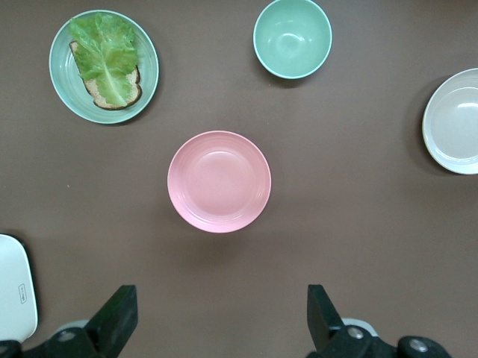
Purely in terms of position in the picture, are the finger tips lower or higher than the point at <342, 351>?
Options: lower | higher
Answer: higher
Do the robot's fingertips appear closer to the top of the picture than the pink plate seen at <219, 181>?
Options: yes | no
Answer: no
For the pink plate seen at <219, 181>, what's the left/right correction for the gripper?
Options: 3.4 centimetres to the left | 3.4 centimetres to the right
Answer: 3.4 centimetres to the left
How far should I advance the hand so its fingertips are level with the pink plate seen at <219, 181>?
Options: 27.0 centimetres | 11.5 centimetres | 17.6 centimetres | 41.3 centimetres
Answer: 41.3 centimetres
